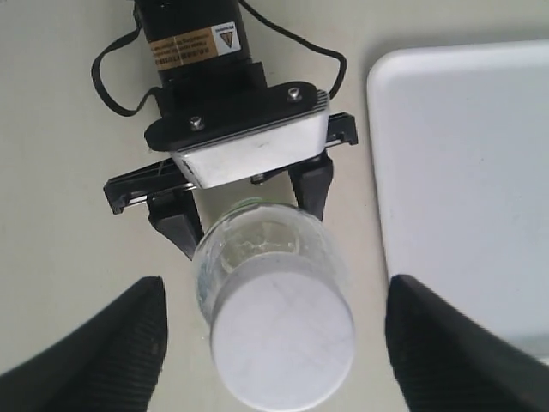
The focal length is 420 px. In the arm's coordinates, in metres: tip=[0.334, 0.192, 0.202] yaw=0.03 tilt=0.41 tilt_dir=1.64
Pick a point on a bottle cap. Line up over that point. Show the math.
Bottle cap: pixel (283, 344)
Going straight down, the gripper lands at: (278, 308)
Error right in the picture ~ 0.002 m
Error up in the picture ~ -0.007 m
Picture right, in the arm's axes = (cos(yaw), sin(yaw)) = (cos(0.03), sin(0.03)) = (1.000, 0.030)
Picture up, in the arm's axes = (-sin(yaw), cos(yaw)) = (-0.030, 1.000)
Move = error right * picture right + error up * picture up = 0.002 * (1.000, 0.030) + (-0.007) * (-0.030, 1.000) = (0.002, -0.007) m
New position = tip + move = (0.334, 0.192) + (0.002, -0.007) = (0.336, 0.185) m
Length of the move = sqrt(0.002**2 + (-0.007)**2) = 0.007 m
Lined up before the move (within 0.02 m)? 0.007 < 0.02, so yes
